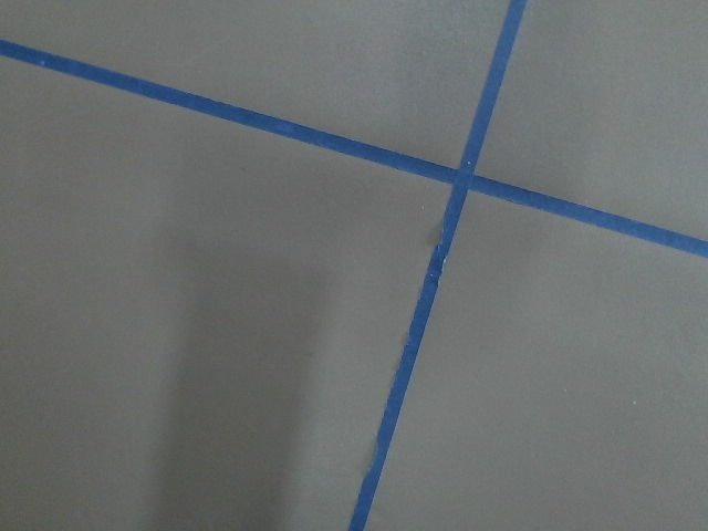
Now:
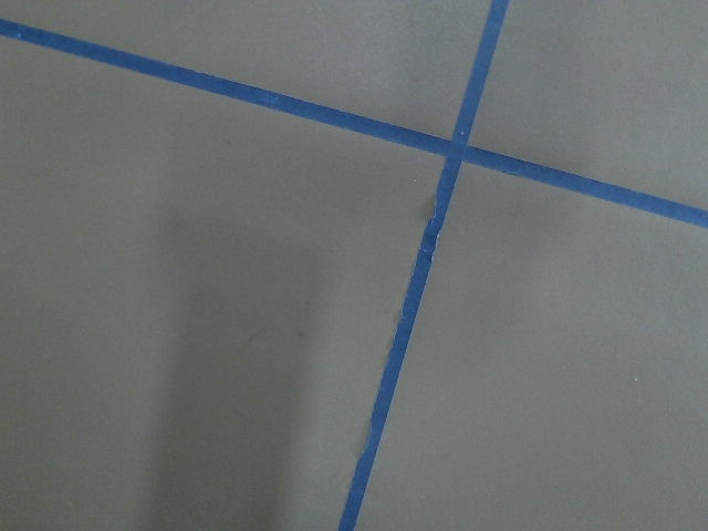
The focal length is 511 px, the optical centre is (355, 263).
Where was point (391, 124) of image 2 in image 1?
[400, 153]
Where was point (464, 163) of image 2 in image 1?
[470, 191]
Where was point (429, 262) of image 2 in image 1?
[436, 287]
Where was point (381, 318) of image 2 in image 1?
[388, 339]
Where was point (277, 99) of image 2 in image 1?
[290, 127]
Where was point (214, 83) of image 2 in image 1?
[230, 111]
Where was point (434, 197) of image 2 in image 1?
[441, 224]
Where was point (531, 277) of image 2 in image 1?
[534, 302]
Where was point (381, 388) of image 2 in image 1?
[387, 408]
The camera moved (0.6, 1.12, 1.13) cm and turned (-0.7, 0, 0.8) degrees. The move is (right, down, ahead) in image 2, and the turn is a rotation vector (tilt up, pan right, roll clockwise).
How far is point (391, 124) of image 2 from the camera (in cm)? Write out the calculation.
Same point in image 1: (400, 153)
Lens distortion: small
Without the rotation = (400, 153) rotated by (0.7, 0, -0.8) degrees = (399, 146)
Shift in y = 146 - 124 = 22 px
Pixels from centre = 146 - 263 = -117 px
Depth = (focal length · move down - pixels from centre · move ahead) / shift = (511 · 1.12 - (-117) · 1.13) / 22 = (572.32 - (-132.21)) / 22 = 704.53 / 22 = 32.0 cm
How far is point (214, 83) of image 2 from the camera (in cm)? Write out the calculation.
Same point in image 1: (230, 111)
Lens distortion: small
Without the rotation = (230, 111) rotated by (0.7, 0, -0.8) degrees = (227, 106)
Shift in y = 106 - 83 = 23 px
Pixels from centre = 106 - 263 = -157 px
Depth = (focal length · move down - pixels from centre · move ahead) / shift = (511 · 1.12 - (-157) · 1.13) / 23 = (572.32 - (-177.41)) / 23 = 749.73 / 23 = 32.6 cm
